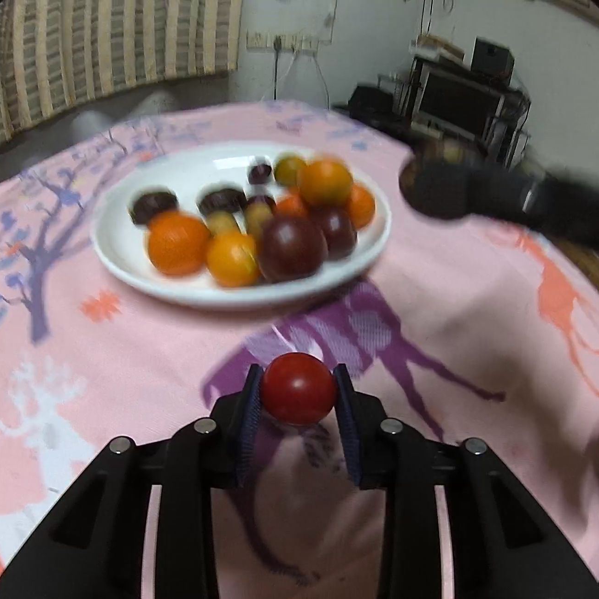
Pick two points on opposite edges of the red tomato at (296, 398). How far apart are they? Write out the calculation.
Real span ~ 2.8 cm
Opposite edges: (290, 423), (307, 354)
Span in pixels = sqrt((307 - 290)**2 + (423 - 354)**2) = 71 px
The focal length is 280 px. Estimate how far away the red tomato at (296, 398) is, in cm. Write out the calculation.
Depth = focal length * real span / span in pixels = 280 * 2.8 / 71 = 11.0 cm
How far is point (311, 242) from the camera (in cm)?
14.3
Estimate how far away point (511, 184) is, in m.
0.06
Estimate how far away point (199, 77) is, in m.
0.74
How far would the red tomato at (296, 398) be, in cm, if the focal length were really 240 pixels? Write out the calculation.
Depth = focal length * real span / span in pixels = 240 * 2.8 / 71 = 9.5 cm
